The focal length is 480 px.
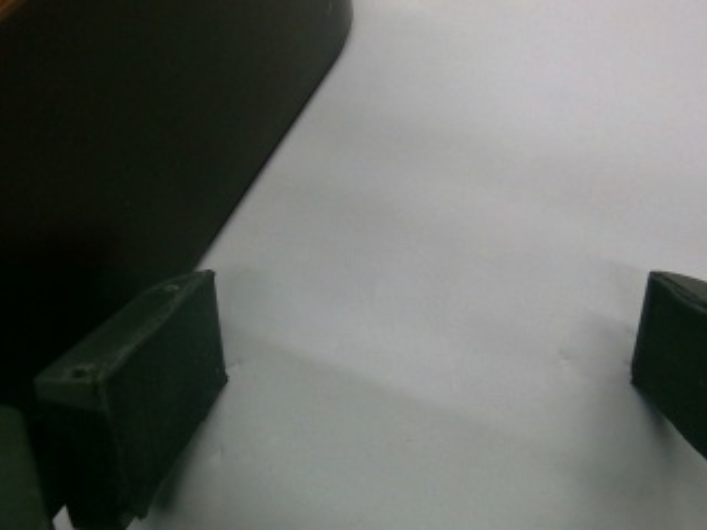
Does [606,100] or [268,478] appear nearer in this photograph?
[268,478]

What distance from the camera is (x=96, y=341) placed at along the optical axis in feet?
0.238

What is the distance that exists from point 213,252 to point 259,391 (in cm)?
4.4

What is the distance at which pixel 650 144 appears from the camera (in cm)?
13.7

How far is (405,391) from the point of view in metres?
0.114

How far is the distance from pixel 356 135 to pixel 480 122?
0.128 feet

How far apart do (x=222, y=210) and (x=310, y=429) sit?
66 mm

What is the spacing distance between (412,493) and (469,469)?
1.4 centimetres

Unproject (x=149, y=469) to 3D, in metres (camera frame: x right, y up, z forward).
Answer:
(-0.031, -0.031, 0.075)

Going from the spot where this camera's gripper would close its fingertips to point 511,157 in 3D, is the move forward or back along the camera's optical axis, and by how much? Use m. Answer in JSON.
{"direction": "forward", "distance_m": 0.029}

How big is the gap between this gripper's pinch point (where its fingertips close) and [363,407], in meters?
0.031

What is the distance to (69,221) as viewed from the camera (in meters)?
0.102

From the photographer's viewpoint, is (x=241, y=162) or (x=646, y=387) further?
(x=241, y=162)

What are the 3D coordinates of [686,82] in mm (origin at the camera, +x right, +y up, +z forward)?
(108, 59, 147)

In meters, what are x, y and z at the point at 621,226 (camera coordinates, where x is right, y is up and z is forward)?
(0.074, 0.011, 0.126)

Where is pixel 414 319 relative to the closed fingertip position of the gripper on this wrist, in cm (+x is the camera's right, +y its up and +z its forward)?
(-0.1, -0.7, 1.0)

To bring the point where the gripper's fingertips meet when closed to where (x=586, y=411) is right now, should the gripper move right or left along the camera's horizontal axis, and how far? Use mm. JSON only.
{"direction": "right", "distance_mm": 37}

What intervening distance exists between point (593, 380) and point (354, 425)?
5.8 cm

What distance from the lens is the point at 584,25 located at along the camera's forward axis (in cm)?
16.4

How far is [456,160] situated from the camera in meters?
0.142

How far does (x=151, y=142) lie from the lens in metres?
0.112

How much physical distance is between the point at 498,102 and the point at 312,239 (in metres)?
0.075

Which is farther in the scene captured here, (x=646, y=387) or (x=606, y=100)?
(x=606, y=100)

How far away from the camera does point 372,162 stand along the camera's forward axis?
0.475 ft

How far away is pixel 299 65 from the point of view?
15.0cm
